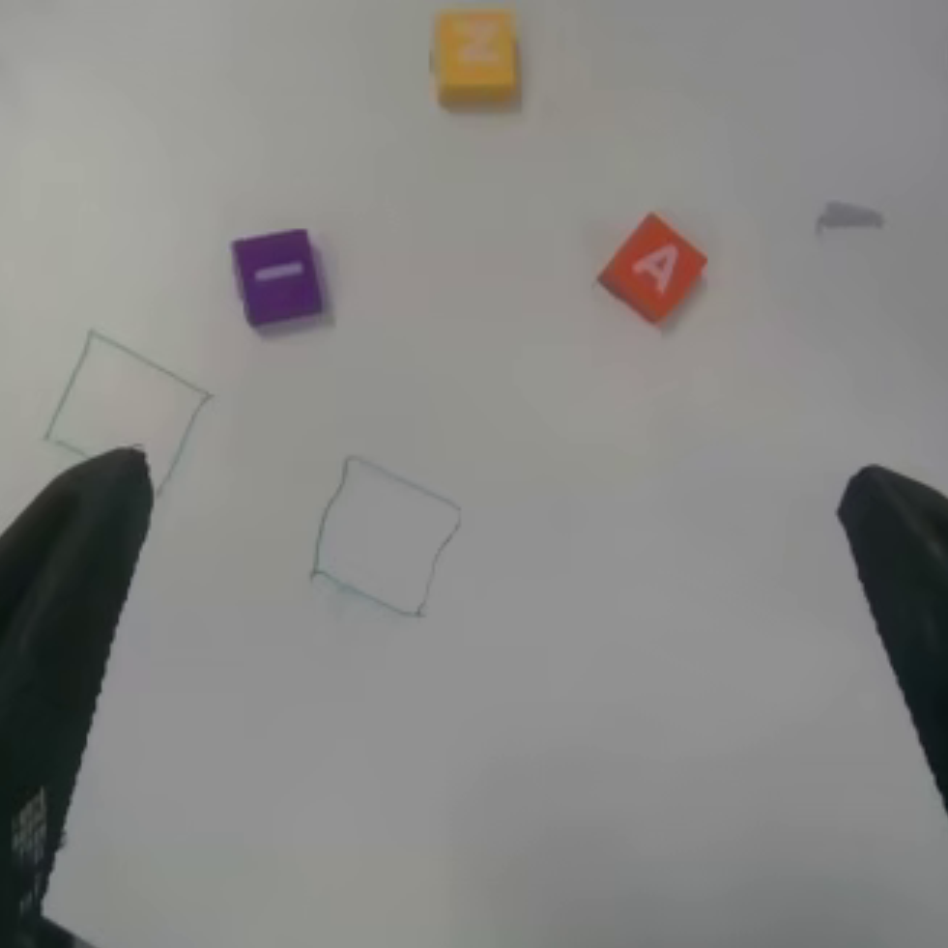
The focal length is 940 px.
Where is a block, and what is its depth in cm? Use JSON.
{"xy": [650, 273], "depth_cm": 36.9}
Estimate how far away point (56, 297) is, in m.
0.365
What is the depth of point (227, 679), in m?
0.366
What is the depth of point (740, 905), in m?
0.379
